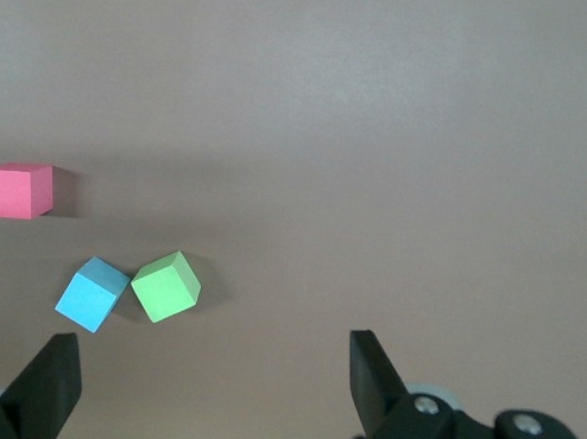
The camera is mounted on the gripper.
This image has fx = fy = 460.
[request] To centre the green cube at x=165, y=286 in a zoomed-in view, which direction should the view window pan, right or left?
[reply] left
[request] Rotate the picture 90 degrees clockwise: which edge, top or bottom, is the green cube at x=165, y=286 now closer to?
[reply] top
